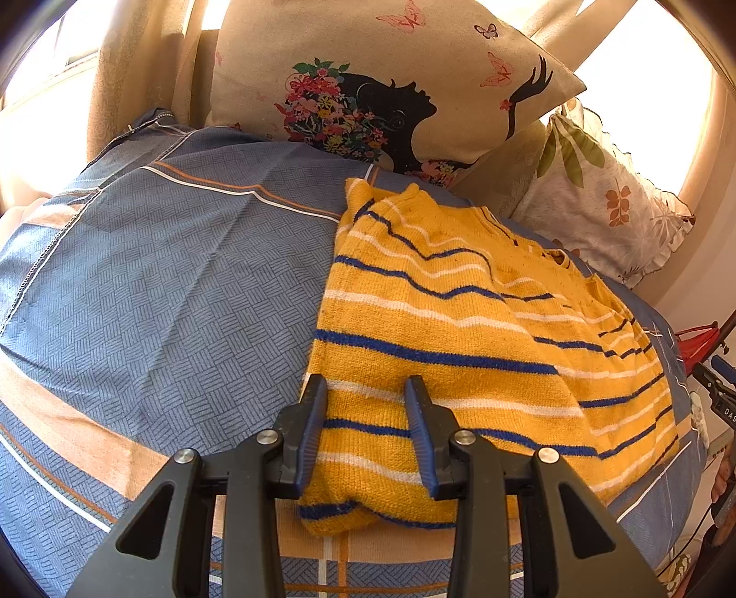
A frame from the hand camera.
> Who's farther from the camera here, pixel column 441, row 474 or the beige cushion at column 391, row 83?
beige cushion at column 391, row 83
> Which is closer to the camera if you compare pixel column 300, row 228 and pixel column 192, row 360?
pixel column 192, row 360
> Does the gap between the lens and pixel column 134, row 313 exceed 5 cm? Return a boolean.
True
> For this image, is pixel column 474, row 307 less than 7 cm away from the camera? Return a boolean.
False
